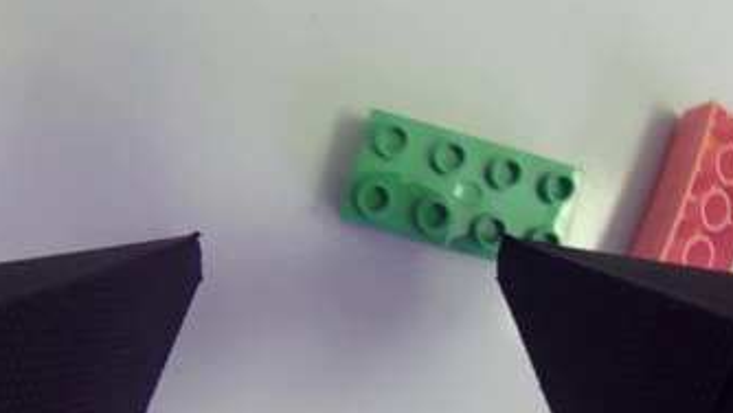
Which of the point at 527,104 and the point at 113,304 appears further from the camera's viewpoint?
the point at 527,104

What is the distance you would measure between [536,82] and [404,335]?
0.294ft

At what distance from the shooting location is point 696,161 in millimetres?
129

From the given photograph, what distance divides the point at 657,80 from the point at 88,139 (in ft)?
0.652

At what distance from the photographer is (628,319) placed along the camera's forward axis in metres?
0.066

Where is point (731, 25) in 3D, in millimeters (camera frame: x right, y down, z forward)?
(149, -65, 152)

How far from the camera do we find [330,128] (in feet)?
0.495

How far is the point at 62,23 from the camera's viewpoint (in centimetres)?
15.0

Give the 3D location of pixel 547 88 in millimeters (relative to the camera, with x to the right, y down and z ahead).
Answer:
(59, -36, 151)

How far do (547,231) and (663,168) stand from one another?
0.187 feet

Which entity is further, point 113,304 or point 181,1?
point 181,1

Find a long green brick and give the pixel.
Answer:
[461, 181]

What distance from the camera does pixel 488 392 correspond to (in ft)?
0.494

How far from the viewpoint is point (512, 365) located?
0.494 ft

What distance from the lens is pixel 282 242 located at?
5.92 inches

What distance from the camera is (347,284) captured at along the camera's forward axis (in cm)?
15.0

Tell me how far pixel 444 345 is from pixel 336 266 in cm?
4.1

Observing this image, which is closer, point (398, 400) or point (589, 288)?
point (589, 288)

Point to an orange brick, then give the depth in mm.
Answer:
(709, 192), 130 mm
